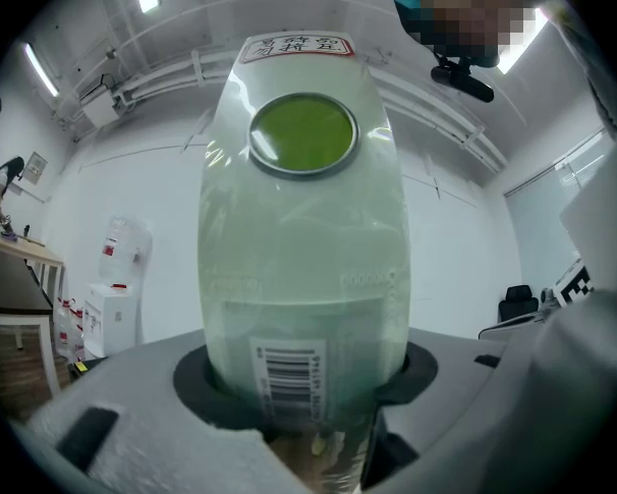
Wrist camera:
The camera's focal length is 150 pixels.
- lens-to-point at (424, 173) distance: 127 cm
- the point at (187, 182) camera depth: 94 cm
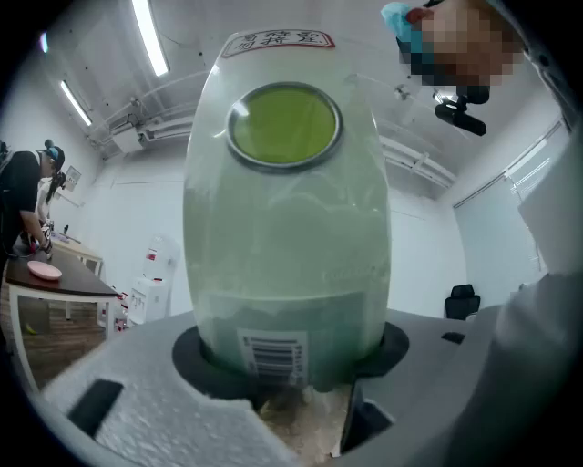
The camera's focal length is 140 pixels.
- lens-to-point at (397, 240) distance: 144 cm
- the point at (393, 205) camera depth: 161 cm
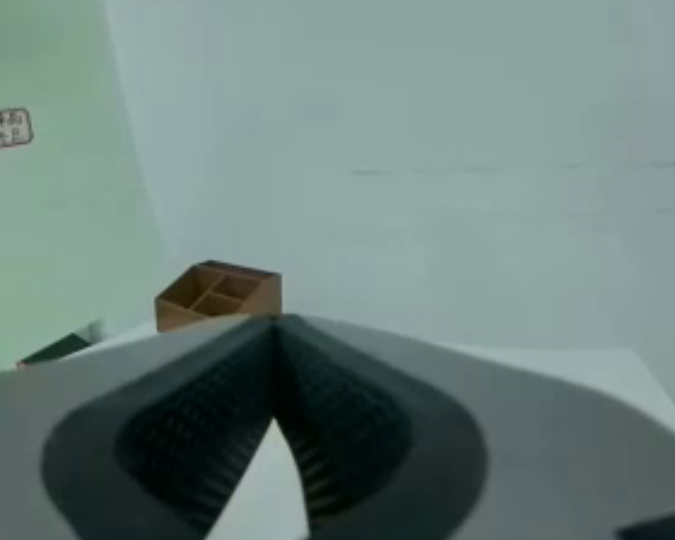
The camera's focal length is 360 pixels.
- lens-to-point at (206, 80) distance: 93 cm
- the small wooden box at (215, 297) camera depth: 68 cm
